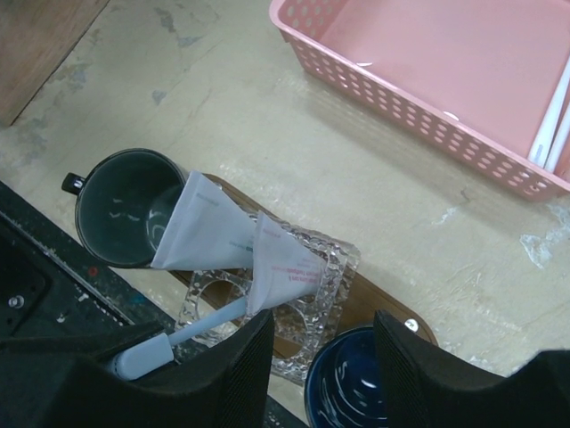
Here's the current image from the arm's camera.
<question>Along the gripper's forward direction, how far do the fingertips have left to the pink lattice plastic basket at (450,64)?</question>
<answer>29.9 cm forward.</answer>
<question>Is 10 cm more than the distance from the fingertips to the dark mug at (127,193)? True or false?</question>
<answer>False.</answer>
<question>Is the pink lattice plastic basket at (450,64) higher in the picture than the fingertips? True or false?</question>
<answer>True.</answer>
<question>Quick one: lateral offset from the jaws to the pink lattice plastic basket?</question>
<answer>About 12.5 cm right.</answer>
